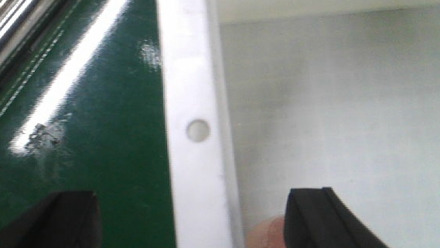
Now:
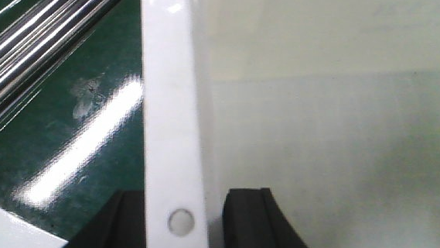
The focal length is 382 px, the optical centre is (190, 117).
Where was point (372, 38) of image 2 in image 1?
out of view
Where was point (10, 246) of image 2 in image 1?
out of view
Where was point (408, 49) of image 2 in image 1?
out of view
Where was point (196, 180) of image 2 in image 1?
moved
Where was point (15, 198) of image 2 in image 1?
out of view
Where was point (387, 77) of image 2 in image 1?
out of view
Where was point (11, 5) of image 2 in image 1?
out of view
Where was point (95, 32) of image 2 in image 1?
[50, 44]
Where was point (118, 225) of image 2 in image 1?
on the gripper
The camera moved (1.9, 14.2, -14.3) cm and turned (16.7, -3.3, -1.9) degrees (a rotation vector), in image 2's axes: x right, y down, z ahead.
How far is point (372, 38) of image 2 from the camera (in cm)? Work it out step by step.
Match in image 1: out of view, so can't triangulate
Estimated depth: about 29.7 cm
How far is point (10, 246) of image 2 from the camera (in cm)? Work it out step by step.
Match in image 1: out of view, so can't triangulate
Estimated depth: about 34.9 cm
